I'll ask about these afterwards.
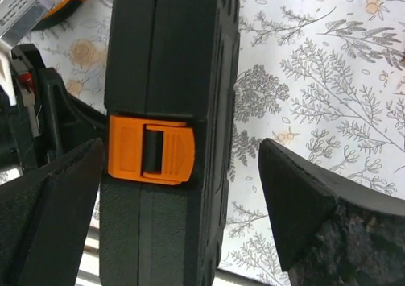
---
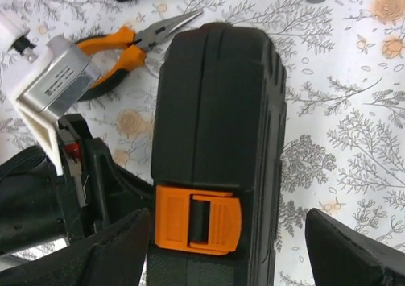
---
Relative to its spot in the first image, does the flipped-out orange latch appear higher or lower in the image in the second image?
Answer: lower
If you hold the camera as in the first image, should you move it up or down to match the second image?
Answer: up
